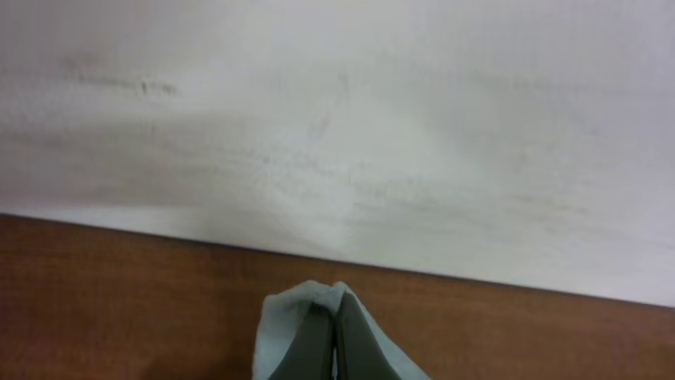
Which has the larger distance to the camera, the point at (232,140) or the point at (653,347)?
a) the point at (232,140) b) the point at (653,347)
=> b)
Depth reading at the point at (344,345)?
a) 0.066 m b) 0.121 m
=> a)
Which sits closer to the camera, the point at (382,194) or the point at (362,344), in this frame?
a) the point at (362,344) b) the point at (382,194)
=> a)
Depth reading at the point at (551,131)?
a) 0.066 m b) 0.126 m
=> b)
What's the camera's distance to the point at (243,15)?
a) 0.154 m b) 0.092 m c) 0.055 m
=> b)
